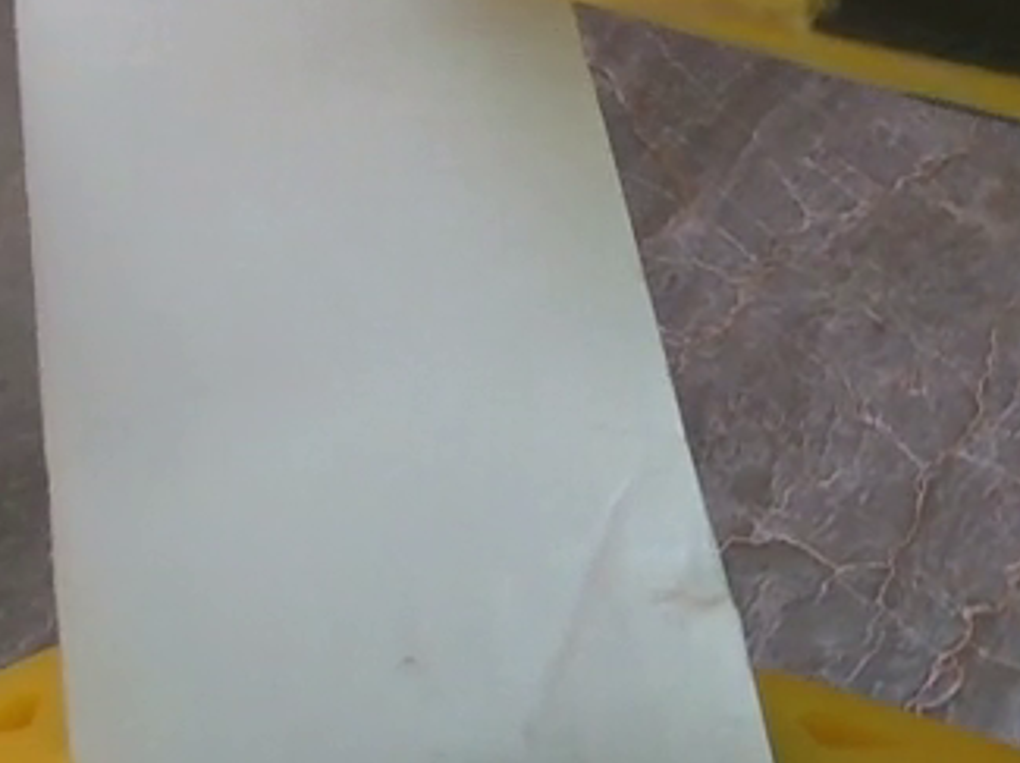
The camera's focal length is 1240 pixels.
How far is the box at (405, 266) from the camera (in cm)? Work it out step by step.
Physical span ≈ 4.0 cm
Endpoints: (37, 297), (634, 247)
Span in the image = √((634 − 37)² + (297 − 247)²) = 599 px
Distance = focal length × physical span / span in the image = 1240 × 4.0 / 599 = 8.3 cm
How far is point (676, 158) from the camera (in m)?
0.211
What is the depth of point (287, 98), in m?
0.087
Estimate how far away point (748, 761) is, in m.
0.071
